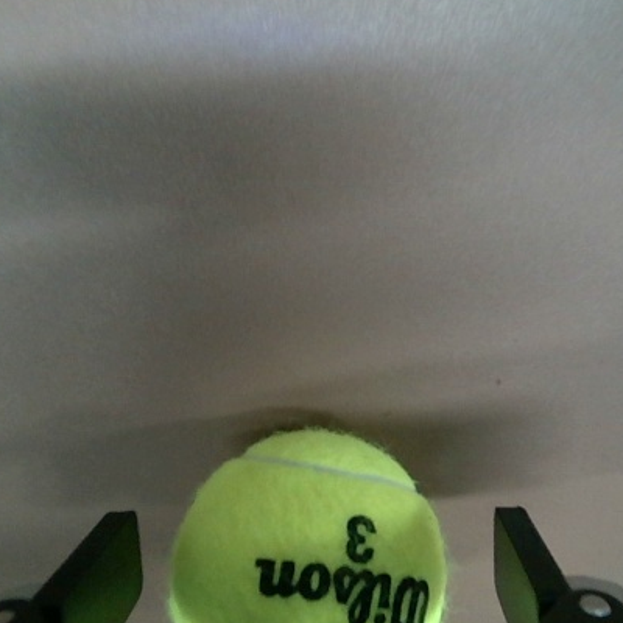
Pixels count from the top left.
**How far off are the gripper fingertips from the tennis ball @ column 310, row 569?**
around 4.2 cm

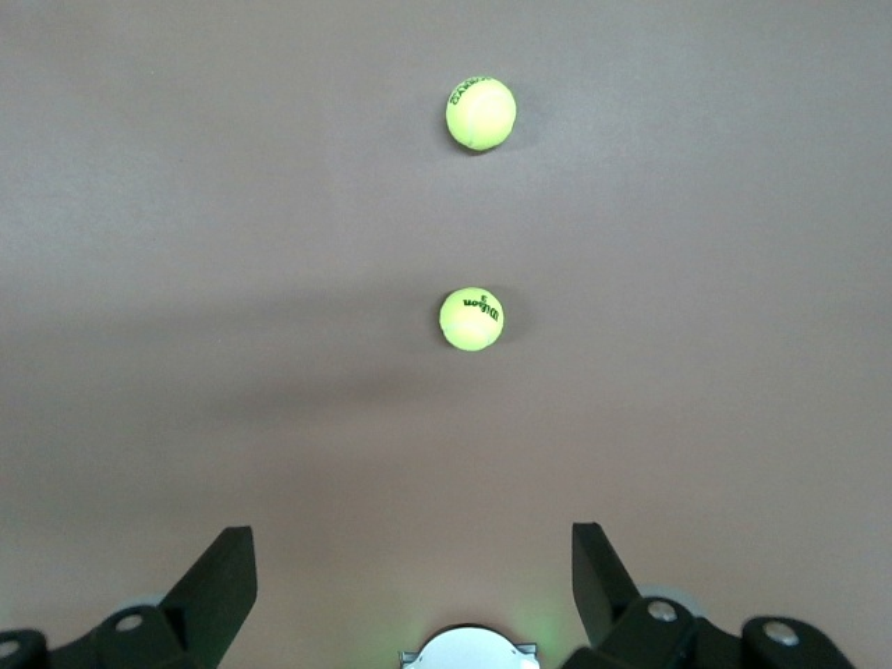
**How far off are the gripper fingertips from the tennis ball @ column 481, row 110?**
around 43.8 cm

